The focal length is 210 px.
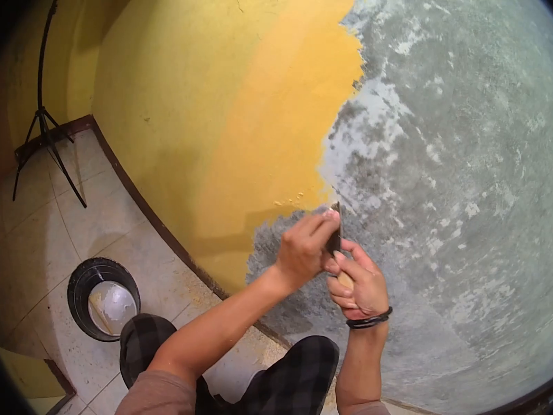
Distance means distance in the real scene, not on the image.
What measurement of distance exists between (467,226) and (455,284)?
0.137 meters

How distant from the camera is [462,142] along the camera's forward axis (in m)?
0.203

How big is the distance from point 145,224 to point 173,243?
17.5cm

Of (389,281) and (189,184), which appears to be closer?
(389,281)

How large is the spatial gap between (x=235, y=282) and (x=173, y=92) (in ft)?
1.896

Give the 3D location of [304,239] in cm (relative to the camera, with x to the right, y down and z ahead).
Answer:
(4.0, 4.5, 30.1)

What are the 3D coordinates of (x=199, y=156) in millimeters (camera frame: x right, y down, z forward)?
(-190, -126, 489)

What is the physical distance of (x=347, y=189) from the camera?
0.336m

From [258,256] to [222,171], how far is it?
0.743 feet

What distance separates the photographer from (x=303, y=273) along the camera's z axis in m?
0.314

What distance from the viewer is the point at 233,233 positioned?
535 mm

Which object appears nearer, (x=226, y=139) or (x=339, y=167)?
(x=339, y=167)

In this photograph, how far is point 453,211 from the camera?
24.7 centimetres

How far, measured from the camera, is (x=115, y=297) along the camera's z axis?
481mm

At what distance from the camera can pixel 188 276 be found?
769mm

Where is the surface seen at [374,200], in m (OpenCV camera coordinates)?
(0.158, -0.011, 0.318)

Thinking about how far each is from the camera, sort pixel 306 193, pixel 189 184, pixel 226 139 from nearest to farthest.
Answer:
pixel 306 193 < pixel 226 139 < pixel 189 184

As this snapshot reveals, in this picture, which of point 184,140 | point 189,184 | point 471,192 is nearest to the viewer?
point 471,192

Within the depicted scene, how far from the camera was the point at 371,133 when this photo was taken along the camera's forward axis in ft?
0.904

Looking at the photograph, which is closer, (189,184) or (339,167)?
(339,167)

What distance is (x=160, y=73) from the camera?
446 mm

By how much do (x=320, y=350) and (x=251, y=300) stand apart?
0.813ft

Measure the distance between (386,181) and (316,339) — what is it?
1.263ft
